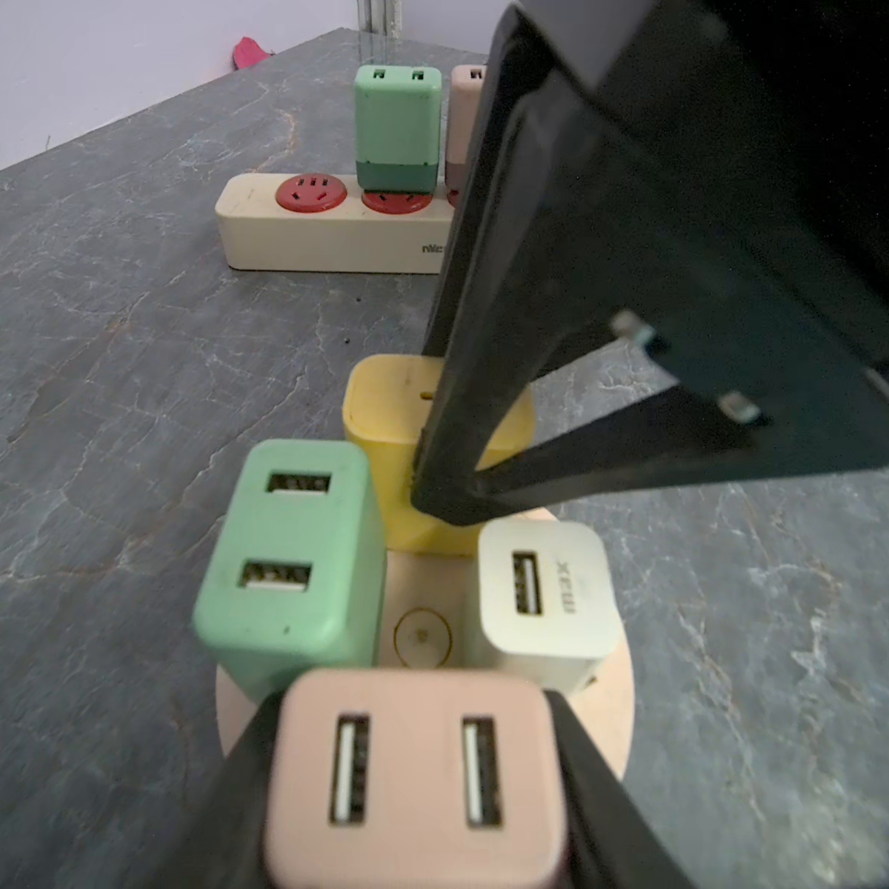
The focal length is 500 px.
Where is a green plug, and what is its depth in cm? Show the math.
Pixel: (396, 90)
Edge pixels: (355, 129), (439, 129)
Apparent size = 439 - 355 = 84 px
Actual size ≈ 3.9 cm
Distance from the camera = focal length · actual size / apparent size = 500 · 3.9 / 84 = 23.2 cm
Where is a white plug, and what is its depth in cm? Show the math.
Pixel: (544, 621)
Edge pixels: (476, 592), (619, 617)
Apparent size = √((619 - 476)² + (617 - 592)²) = 145 px
Actual size ≈ 2.2 cm
Distance from the camera = focal length · actual size / apparent size = 500 · 2.2 / 145 = 7.6 cm
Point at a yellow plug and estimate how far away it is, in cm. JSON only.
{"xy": [391, 387], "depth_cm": 10.8}
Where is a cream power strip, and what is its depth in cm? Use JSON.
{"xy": [327, 235], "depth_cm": 25.3}
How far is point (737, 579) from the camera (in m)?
0.162
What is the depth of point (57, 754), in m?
0.134
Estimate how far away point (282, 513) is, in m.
0.079
